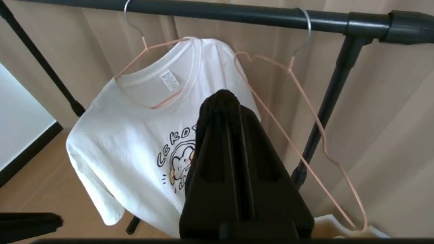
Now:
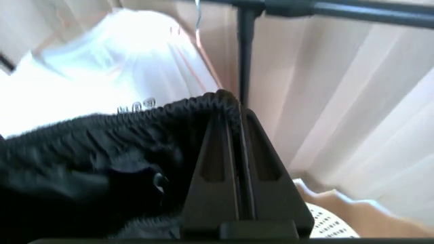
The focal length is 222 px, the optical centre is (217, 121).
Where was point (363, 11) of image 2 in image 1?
out of view
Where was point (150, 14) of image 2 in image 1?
[216, 44]
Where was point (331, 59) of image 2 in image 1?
[386, 90]
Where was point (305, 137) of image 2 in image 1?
[345, 169]
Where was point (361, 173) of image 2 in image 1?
[406, 210]
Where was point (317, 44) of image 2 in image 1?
[371, 75]
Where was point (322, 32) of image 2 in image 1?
[379, 63]
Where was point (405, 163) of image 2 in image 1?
out of view
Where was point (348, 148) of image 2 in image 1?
[393, 182]
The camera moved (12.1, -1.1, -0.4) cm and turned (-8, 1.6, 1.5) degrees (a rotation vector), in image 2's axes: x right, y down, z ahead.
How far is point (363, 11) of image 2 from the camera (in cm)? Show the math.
Match in image 1: out of view, so can't triangulate
Depth by eye: about 20.7 cm
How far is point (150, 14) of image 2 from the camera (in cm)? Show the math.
Match in image 1: (216, 44)
Lens distortion: small
Without the rotation = (216, 44) rotated by (8, -1.6, -1.5) degrees = (207, 7)
Parallax in x = 207 - 150 = 57 px
Pixels from centre = 207 - 217 = -10 px
Depth = (focal length * move right - pixels from centre * move ahead) / parallax = (222 * 12.1 - (-10) * (-0.4)) / 57 = (2686.2 - 4) / 57 = 2682.2 / 57 = 47.1 cm
